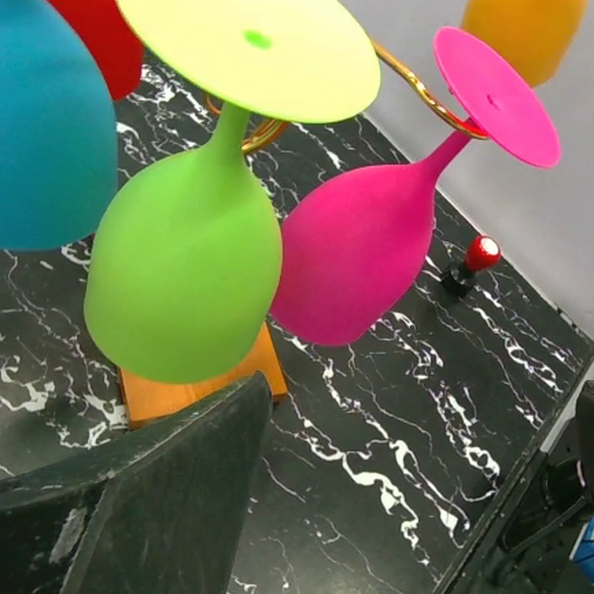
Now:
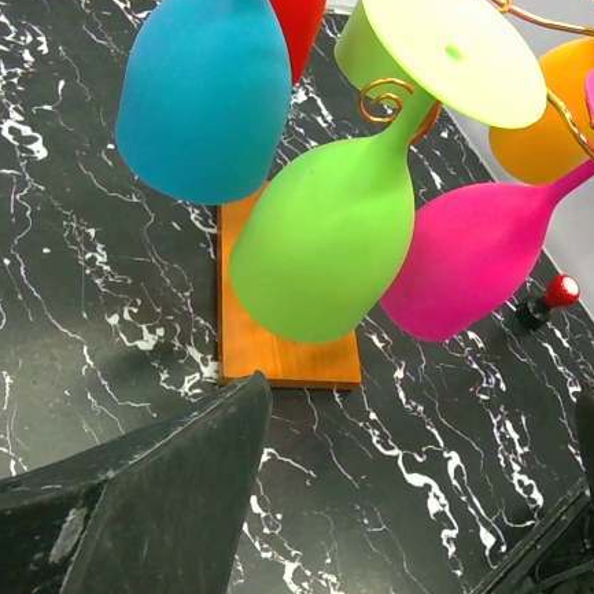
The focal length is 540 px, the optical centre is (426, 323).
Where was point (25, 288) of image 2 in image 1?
out of view
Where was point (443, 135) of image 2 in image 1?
hidden
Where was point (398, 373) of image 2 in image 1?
[327, 373]
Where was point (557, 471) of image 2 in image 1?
[509, 434]
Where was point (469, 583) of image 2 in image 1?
[438, 569]
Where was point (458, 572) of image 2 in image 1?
[425, 561]
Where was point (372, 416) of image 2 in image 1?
[307, 424]
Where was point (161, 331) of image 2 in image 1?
[50, 386]
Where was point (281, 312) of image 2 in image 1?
[152, 358]
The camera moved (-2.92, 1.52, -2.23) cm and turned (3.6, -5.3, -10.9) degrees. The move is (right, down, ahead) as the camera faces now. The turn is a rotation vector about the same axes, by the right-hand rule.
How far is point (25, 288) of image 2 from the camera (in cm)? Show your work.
Same point in image 1: out of view, so can't triangulate
Depth ≈ 38.9 cm
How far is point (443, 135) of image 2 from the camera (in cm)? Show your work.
Same point in image 1: hidden, so can't triangulate
Depth ≈ 76.2 cm
